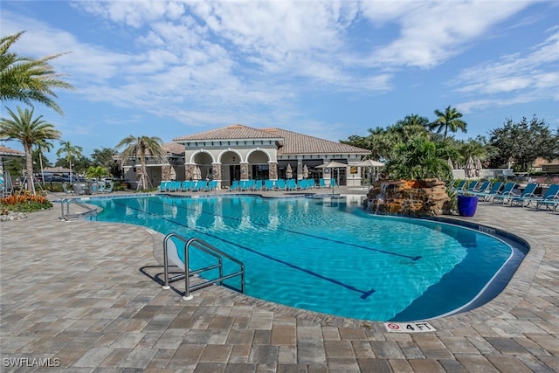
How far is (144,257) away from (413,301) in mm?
4744

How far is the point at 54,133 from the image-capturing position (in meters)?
21.0

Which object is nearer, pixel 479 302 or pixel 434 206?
pixel 479 302

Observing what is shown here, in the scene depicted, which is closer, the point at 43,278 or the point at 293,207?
the point at 43,278

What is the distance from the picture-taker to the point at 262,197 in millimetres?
19656

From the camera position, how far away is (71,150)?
51.9 m

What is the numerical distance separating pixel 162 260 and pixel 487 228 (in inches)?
328

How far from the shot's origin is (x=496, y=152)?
3828 centimetres

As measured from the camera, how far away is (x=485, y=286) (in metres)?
4.82

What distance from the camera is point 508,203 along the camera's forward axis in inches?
517

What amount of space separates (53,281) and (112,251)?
5.74 feet

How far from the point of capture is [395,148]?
13.3 meters

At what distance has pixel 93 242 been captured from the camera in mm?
7020

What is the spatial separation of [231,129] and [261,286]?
24984 mm

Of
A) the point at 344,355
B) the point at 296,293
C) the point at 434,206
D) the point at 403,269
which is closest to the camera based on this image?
the point at 344,355

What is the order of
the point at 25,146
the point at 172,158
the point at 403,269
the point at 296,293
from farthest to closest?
the point at 172,158, the point at 25,146, the point at 403,269, the point at 296,293

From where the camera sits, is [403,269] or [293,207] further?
[293,207]

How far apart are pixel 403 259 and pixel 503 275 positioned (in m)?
1.87

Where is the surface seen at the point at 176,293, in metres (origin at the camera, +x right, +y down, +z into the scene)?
(-1.34, 1.40, 3.96)

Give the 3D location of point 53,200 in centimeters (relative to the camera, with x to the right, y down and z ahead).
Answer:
(-1434, 89, 1927)

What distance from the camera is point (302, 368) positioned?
2.41m

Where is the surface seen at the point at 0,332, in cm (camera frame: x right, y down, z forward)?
(-281, 147, 305)

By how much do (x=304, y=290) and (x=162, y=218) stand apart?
9435 mm
